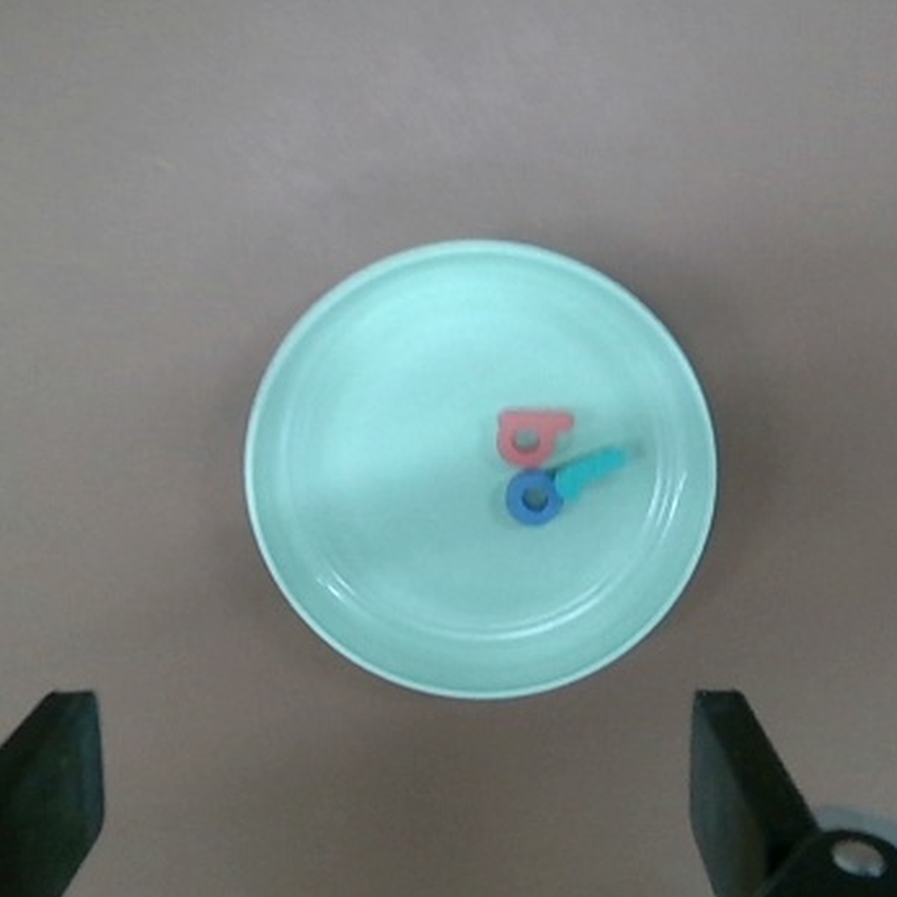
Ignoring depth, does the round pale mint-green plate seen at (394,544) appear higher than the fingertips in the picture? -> Yes.
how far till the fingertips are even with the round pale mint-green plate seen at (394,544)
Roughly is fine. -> Roughly 28 centimetres.
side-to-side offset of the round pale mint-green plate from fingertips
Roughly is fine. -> Left by 2 centimetres.
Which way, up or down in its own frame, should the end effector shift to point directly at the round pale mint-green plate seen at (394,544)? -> Down.
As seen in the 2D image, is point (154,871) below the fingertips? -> Yes.
